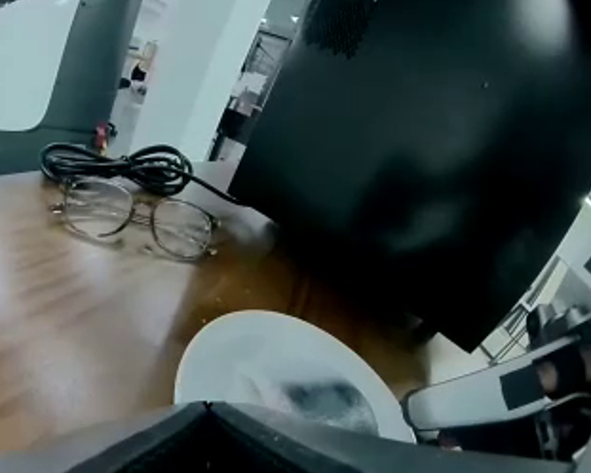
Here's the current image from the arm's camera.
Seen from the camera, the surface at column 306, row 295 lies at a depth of 289 mm.
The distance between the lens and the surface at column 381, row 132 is 301 mm.
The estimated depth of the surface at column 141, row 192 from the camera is 288 mm.
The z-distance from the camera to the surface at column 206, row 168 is 488 mm.
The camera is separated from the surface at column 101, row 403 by 96 mm.
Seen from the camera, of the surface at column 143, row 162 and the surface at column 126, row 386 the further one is the surface at column 143, row 162.
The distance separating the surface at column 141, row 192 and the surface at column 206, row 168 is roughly 212 mm.
